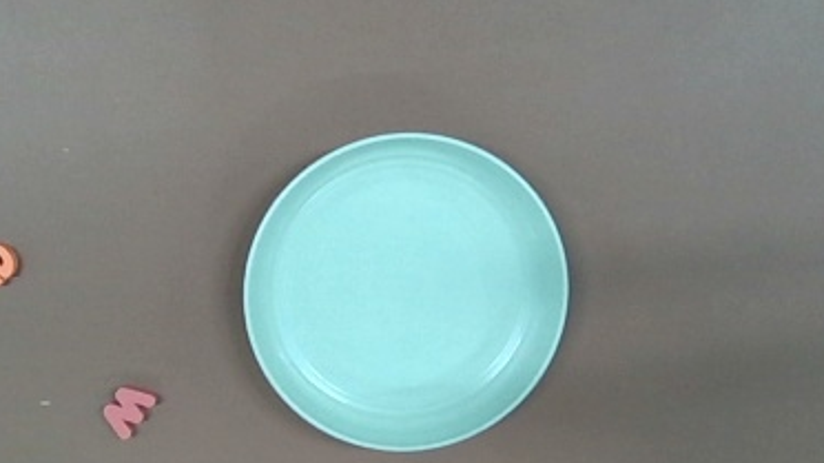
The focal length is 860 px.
Operator: Give your best guess for how wide the green plate is.
Robot: 19.8 cm
Operator: If I'm looking through this camera, how far away is the green plate?
Robot: 54.3 cm
